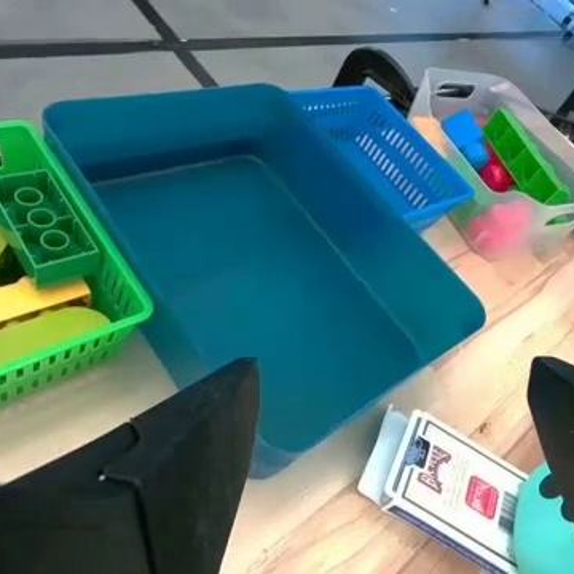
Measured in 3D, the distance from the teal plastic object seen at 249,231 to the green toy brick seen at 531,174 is 303 millimetres.
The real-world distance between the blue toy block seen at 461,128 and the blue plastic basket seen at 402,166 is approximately 86 millimetres.
